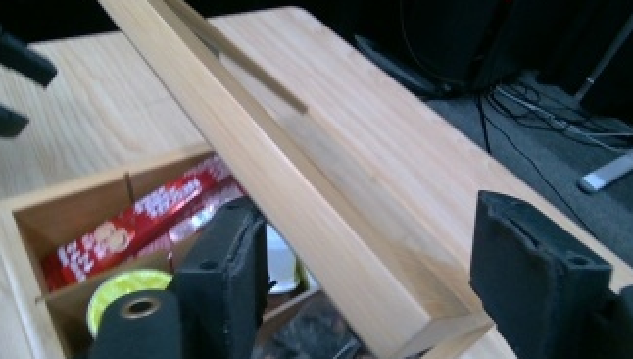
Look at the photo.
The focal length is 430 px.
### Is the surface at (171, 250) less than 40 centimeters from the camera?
yes

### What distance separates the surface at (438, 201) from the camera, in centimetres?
about 43.7 centimeters

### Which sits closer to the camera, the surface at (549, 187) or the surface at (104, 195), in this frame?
the surface at (104, 195)

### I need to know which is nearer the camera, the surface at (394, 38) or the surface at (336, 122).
the surface at (336, 122)

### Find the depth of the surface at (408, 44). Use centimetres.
about 168.7 centimeters

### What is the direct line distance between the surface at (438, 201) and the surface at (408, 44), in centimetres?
about 138.9 centimeters

